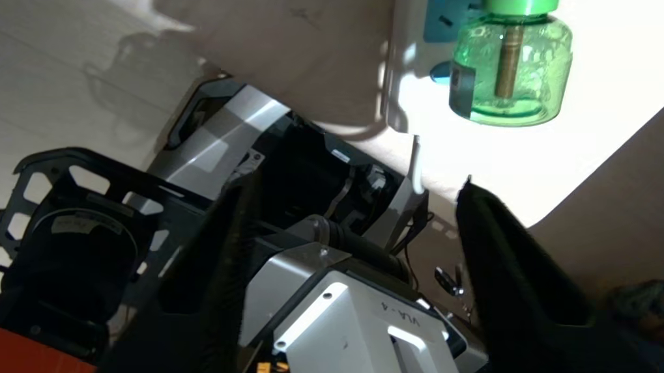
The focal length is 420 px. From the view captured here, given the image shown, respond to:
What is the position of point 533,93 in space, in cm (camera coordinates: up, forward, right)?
(3.6, 16.8, 7.8)

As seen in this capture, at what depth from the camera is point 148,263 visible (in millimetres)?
427

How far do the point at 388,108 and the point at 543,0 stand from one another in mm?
101

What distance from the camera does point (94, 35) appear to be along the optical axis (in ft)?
2.90

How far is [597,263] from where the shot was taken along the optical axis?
1.30m

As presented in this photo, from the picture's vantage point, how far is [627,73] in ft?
0.89

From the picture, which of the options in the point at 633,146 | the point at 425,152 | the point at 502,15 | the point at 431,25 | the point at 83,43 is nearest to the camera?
the point at 502,15

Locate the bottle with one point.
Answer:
(510, 74)

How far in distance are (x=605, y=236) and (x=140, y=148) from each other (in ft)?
4.30

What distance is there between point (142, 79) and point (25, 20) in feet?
0.79

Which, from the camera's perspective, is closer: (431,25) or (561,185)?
(431,25)

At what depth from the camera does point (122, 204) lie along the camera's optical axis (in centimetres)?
38.3

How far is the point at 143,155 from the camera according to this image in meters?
1.04

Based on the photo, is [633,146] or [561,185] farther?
[633,146]

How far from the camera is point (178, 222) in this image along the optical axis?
0.41m

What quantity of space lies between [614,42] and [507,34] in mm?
145

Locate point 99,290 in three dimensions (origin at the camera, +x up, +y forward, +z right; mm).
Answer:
(-82, 326, -183)

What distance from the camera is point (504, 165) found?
11.62 inches
